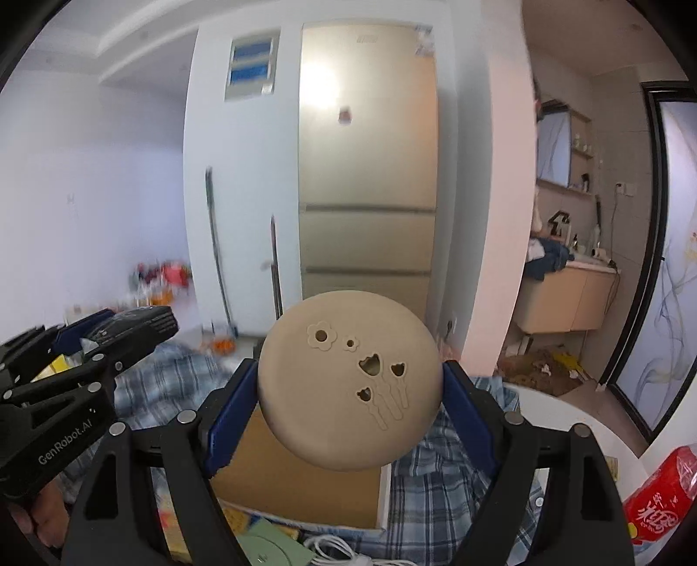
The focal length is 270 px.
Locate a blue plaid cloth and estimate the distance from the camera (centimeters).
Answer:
(436, 491), 23.7 centimeters

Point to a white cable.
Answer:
[331, 546]

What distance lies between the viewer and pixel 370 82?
0.77 m

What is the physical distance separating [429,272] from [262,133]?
3.967ft

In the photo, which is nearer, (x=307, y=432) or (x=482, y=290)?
(x=307, y=432)

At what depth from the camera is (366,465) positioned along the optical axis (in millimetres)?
88

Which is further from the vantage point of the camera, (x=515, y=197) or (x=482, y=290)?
(x=482, y=290)

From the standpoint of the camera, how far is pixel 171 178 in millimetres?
2588

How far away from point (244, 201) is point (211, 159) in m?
0.37

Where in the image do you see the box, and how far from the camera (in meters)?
(300, 478), 0.261 meters

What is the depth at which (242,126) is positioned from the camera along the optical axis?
128.5 centimetres

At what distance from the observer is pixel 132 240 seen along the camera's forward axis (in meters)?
2.21

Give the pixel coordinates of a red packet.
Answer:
(663, 500)

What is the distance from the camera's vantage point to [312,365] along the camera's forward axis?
104 mm

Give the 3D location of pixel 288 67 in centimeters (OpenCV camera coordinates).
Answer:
(-34.7, -130.8, 113.1)

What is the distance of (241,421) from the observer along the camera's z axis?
0.09 meters

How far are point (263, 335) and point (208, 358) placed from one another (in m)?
1.42

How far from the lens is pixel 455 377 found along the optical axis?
9.7cm

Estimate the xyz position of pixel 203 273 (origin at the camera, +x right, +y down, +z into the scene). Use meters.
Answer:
(-0.997, -0.118, 1.660)

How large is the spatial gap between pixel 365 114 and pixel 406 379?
38.80 inches

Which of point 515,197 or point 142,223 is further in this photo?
point 142,223
